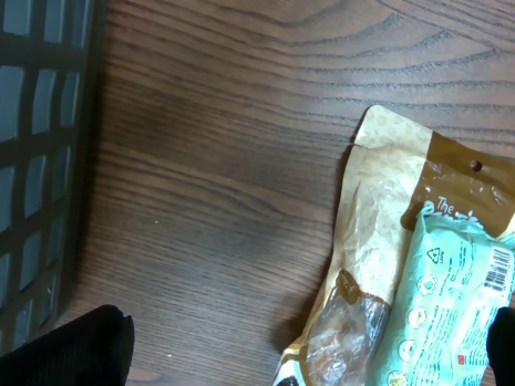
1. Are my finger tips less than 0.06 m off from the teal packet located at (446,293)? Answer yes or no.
No
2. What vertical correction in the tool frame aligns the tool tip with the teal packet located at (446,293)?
The gripper should go 7 cm down.
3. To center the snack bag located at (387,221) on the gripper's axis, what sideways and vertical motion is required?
Move 5 cm right and 3 cm down.
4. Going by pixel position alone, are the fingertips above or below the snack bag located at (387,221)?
The fingertips appear below the snack bag located at (387,221) in the image.
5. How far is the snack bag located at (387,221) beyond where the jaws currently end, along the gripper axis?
I'd say 11 cm.
